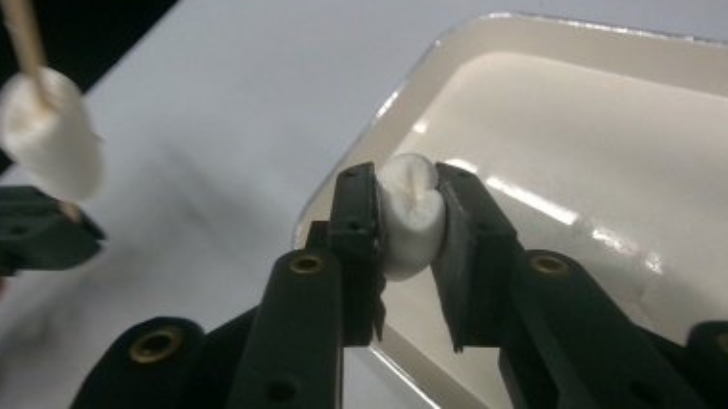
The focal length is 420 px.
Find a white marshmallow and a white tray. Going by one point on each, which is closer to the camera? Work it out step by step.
White marshmallow: at (412, 202), depth: about 9.6 cm
White tray: at (604, 120), depth: about 16.2 cm
Compare the depths: 9.6 < 16.2
Answer: white marshmallow
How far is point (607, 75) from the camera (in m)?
0.17
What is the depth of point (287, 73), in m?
0.27
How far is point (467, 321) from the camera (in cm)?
7.8
